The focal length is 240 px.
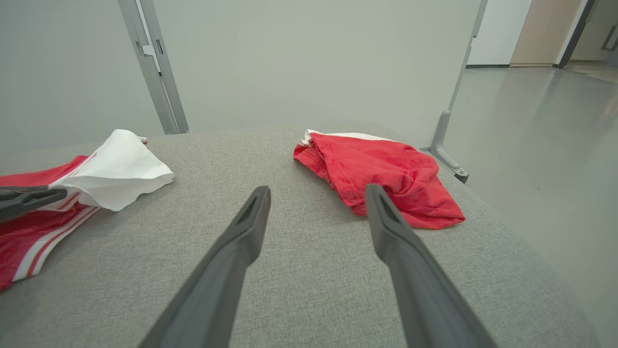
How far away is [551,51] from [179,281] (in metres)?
5.08

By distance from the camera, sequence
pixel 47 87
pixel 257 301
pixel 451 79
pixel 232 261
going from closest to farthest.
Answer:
pixel 232 261 → pixel 257 301 → pixel 47 87 → pixel 451 79

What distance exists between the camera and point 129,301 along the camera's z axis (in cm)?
18.5

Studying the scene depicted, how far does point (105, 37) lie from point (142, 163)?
1.798 feet

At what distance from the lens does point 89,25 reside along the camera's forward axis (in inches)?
21.96

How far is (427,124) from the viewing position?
95.2 centimetres

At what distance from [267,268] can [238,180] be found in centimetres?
13.7

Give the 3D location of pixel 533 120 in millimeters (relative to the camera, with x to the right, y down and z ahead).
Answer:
(1912, -458, 1938)

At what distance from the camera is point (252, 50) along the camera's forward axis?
0.68 meters

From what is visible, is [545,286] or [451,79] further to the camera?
[451,79]

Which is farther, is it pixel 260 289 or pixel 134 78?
pixel 134 78

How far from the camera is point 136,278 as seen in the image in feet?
0.66

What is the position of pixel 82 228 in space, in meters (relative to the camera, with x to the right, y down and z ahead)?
(-0.233, 0.056, 0.237)

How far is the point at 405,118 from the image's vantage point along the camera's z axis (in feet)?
3.00

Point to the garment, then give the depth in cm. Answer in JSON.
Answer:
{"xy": [116, 169], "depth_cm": 26.4}

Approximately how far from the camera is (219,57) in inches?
26.43

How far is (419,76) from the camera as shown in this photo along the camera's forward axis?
32.73 inches

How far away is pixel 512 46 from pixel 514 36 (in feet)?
0.38
